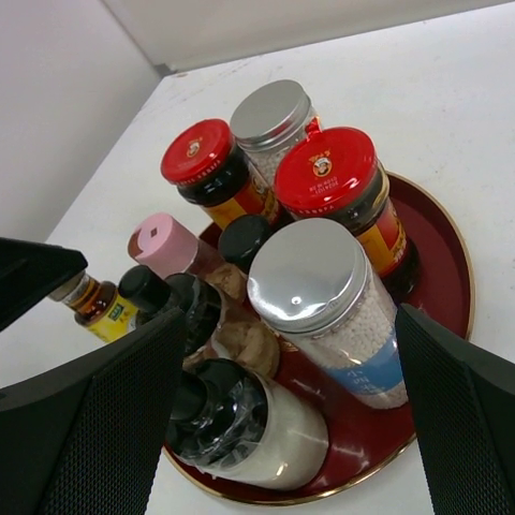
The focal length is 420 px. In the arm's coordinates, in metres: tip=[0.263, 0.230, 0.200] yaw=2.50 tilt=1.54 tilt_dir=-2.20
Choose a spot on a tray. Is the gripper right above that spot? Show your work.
Tray: pixel (368, 437)
Where the gripper would land: (417, 441)
Offset right in the picture ≈ -0.032 m
Offset up in the picture ≈ 0.006 m
Picture right, in the arm's axes = (cos(yaw), sin(yaw)) = (cos(2.50), sin(2.50)) = (-0.801, 0.598)
Picture up, in the arm's axes = (-sin(yaw), cos(yaw)) = (-0.598, -0.801)
Move = offset right × picture right + offset up × picture up = -0.032 × (-0.801, 0.598) + 0.006 × (-0.598, -0.801) = (0.022, -0.024) m
Goal = tip + move = (0.263, 0.230) + (0.022, -0.024) = (0.285, 0.206) m
Length of the move = √(0.022² + (-0.024)²) = 0.033 m
Lined up (within 0.02 m)? 0.033 ≥ 0.02, so no
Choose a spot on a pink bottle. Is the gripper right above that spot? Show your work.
Pink bottle: pixel (163, 246)
Where the gripper would land: (417, 441)
Offset right in the picture ≈ -0.147 m
Offset up in the picture ≈ 0.137 m
Picture right, in the arm's axes = (cos(yaw), sin(yaw)) = (cos(2.50), sin(2.50)) = (-0.801, 0.598)
Picture up, in the arm's axes = (-sin(yaw), cos(yaw)) = (-0.598, -0.801)
Move = offset right × picture right + offset up × picture up = -0.147 × (-0.801, 0.598) + 0.137 × (-0.598, -0.801) = (0.036, -0.198) m
Goal = tip + move = (0.263, 0.230) + (0.036, -0.198) = (0.299, 0.032) m
Length of the move = √(0.036² + (-0.198)²) = 0.201 m
Lined up (within 0.02 m)? 0.201 ≥ 0.02, so no
